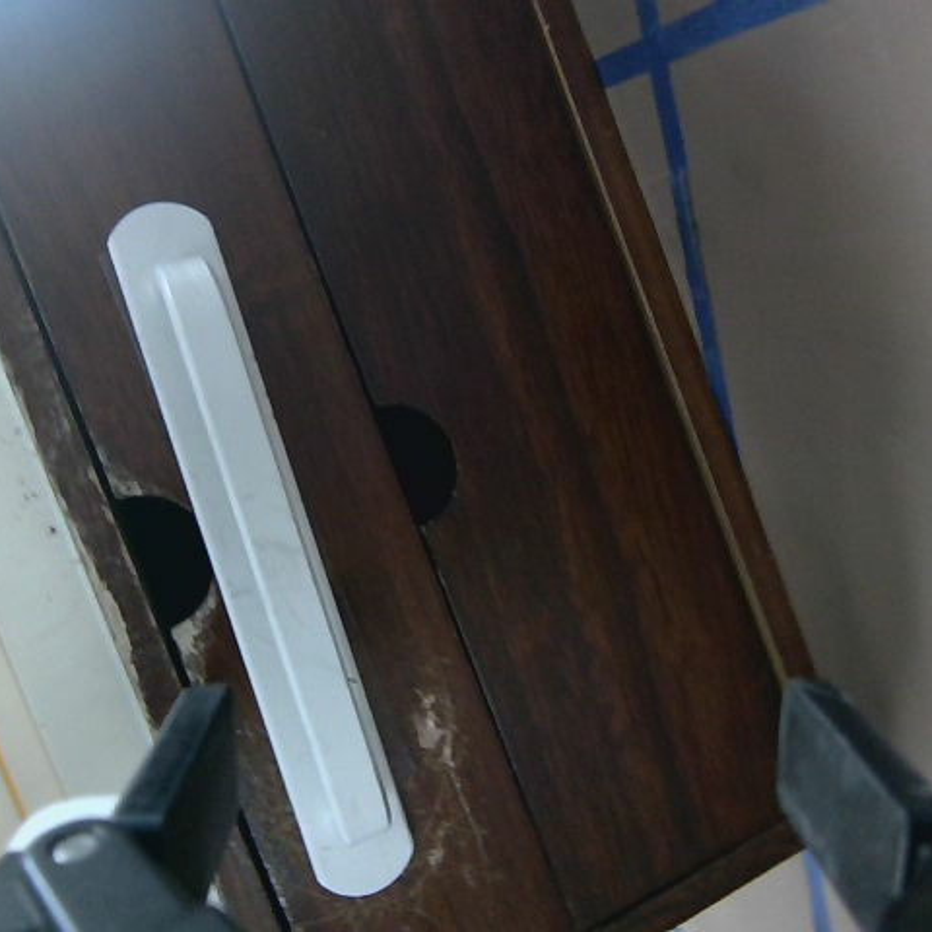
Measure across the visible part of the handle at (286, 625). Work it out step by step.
True size ≈ 20.9 cm
Edge pixels: (148, 204), (374, 892)
Apparent size = √((374 − 148)² + (892 − 204)²) = 724 px
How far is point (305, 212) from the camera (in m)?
0.274
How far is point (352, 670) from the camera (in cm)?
25.7
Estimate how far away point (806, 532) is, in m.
0.296
